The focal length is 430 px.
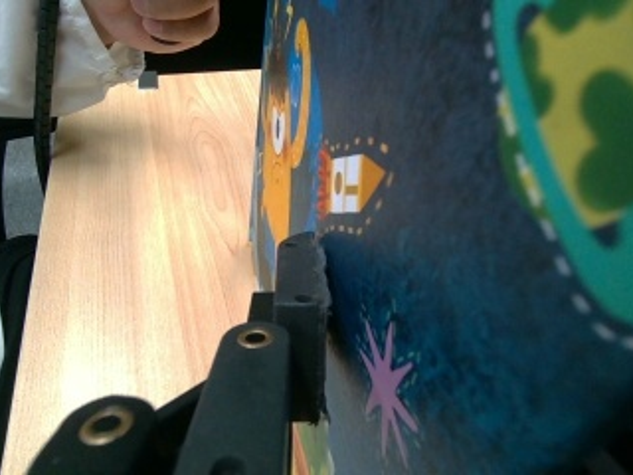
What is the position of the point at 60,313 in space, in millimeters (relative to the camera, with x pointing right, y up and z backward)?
(-147, -44, -241)

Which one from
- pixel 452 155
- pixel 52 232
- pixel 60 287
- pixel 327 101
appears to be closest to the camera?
pixel 452 155

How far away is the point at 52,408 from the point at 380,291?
0.200 m

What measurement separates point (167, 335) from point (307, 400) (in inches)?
6.92

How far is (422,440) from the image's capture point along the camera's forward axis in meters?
0.064

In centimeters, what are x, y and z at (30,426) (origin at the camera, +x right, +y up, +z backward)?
(-13.3, -8.8, -19.4)

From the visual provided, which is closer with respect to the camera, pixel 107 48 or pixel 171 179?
pixel 107 48

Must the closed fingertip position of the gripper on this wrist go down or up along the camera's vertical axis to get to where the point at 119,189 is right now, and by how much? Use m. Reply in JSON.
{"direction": "up", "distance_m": 0.044}

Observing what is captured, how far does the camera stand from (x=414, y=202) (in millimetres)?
64

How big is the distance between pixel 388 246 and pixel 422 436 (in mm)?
29

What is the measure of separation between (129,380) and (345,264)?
0.173 metres

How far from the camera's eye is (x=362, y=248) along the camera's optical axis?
8.3cm

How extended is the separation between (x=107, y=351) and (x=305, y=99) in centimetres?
17.8

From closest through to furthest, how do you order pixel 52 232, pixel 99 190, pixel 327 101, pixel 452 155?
pixel 452 155 → pixel 327 101 → pixel 52 232 → pixel 99 190

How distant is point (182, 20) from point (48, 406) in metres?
0.227

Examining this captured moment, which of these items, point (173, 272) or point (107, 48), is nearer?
point (173, 272)

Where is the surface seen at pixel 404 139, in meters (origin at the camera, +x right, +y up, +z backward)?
(0.013, 0.015, -0.066)

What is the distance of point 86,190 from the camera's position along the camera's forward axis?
0.325 m

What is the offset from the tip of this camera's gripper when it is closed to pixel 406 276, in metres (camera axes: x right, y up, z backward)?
(0.009, 0.000, 0.046)

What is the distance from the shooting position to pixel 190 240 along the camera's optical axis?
29.6 cm

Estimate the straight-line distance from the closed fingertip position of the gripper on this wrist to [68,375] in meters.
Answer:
0.178

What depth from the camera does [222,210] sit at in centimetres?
32.4

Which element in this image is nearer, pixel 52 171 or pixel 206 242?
pixel 206 242

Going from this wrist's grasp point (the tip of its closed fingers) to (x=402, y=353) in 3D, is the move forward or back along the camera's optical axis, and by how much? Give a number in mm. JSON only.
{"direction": "back", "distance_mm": 44}

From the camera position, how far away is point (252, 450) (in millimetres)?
51

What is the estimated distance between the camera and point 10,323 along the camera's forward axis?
0.944ft

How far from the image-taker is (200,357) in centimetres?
22.9
